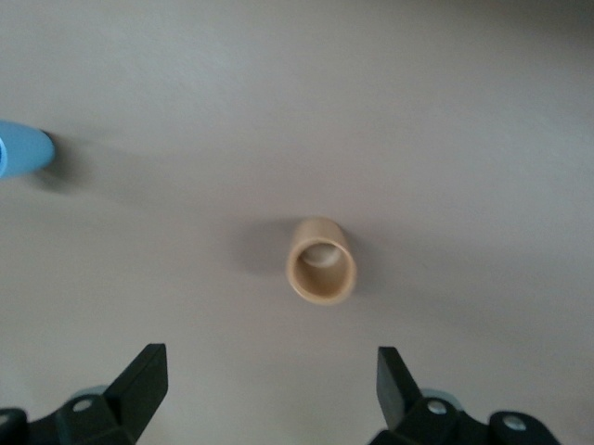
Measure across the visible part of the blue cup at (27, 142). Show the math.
Physical span: about 6.3 cm
Endpoints: (27, 126), (27, 172)
Span in pixels = 172 - 126 = 46 px
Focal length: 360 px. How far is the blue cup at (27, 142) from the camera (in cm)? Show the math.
Depth = focal length * physical span / span in pixels = 360 * 6.3 / 46 = 49.3 cm
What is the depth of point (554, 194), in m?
0.529
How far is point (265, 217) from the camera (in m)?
0.540
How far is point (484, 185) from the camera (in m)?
0.527
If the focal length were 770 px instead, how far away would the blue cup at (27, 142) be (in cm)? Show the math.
Depth = focal length * physical span / span in pixels = 770 * 6.3 / 46 = 105.5 cm
